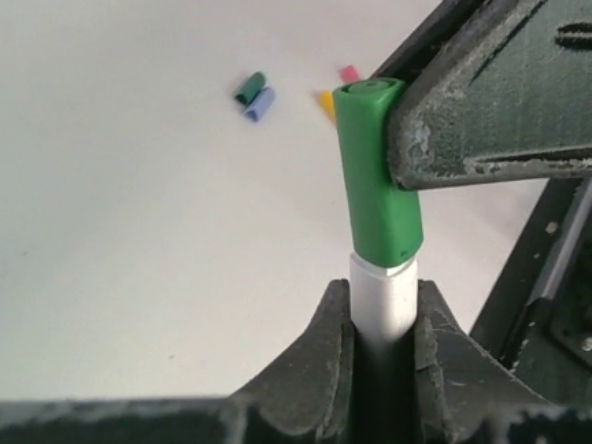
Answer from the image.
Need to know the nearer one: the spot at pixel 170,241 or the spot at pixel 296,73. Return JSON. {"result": "spot at pixel 170,241"}
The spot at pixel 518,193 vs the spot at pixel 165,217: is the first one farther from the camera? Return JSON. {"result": true}
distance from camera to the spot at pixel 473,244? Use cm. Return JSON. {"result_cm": 46.6}
